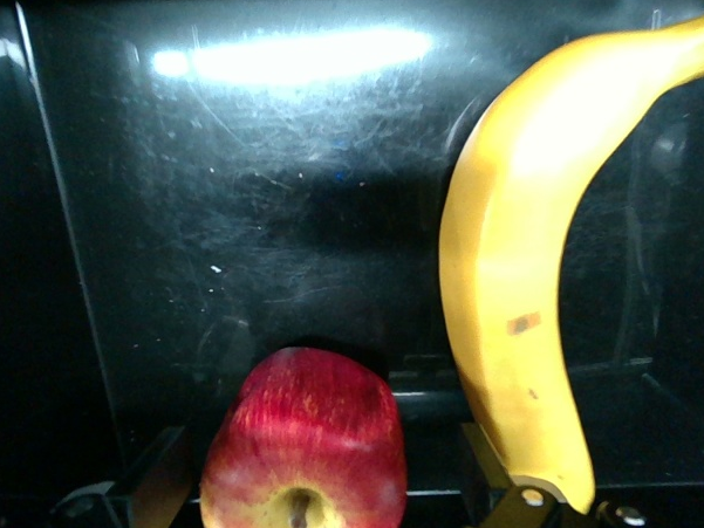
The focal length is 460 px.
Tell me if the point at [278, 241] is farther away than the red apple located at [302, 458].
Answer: yes
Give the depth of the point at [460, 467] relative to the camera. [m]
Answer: 0.143 metres
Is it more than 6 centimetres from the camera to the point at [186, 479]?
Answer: yes
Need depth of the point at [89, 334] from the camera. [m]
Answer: 0.186 metres
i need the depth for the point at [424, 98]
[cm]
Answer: 16.0 centimetres
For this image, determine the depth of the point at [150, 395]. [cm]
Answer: 19.5 centimetres
